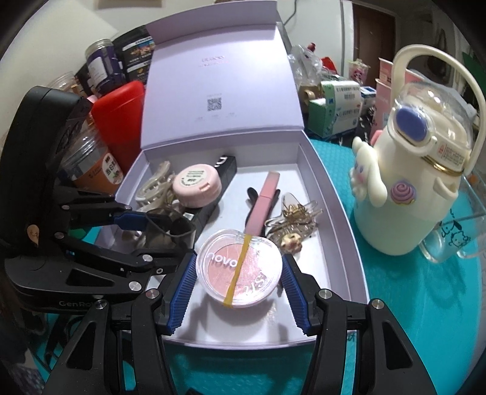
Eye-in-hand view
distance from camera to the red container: 20.3 cm
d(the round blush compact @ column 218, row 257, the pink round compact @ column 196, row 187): 8.1 cm
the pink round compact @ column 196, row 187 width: 4.7 cm
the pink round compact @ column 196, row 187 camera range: 17.4 cm
